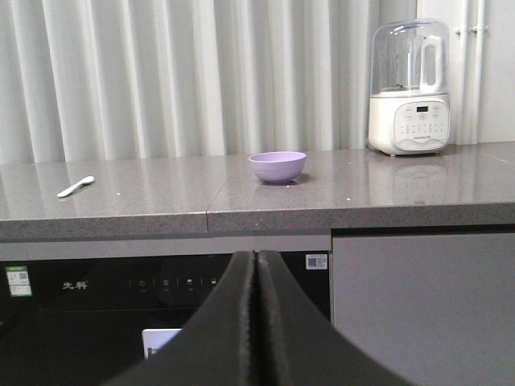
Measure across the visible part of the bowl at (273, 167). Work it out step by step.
True span ≈ 11.5 cm
Edges: (251, 167), (302, 167)
Span in the image = 302 - 251 = 51 px
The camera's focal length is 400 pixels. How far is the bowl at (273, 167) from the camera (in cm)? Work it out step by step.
Distance = focal length · true span / span in the image = 400 · 11.5 / 51 = 90.2 cm
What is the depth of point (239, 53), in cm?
129.7
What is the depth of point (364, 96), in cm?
128.8
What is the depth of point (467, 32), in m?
1.198
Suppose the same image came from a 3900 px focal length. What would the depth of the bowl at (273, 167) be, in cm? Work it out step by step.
Distance = focal length · true span / span in the image = 3900 · 11.5 / 51 = 879.4 cm
